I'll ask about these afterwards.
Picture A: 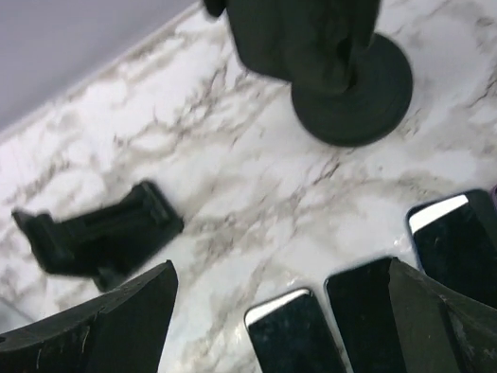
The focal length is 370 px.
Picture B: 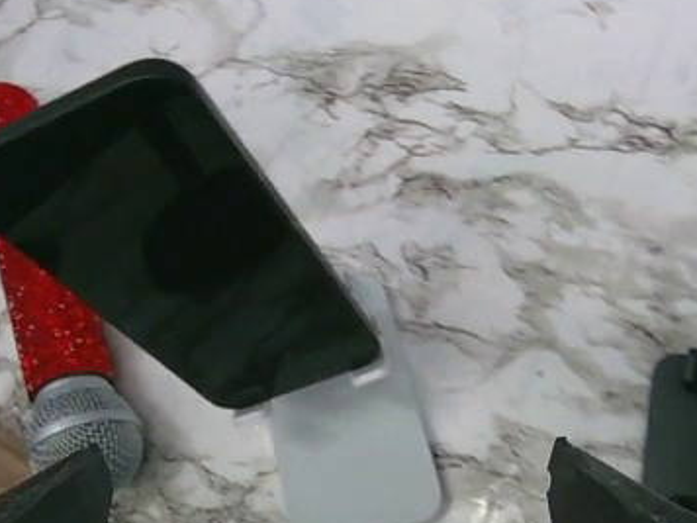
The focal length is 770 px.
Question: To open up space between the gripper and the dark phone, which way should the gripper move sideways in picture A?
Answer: left

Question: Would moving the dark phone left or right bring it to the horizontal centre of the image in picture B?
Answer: right

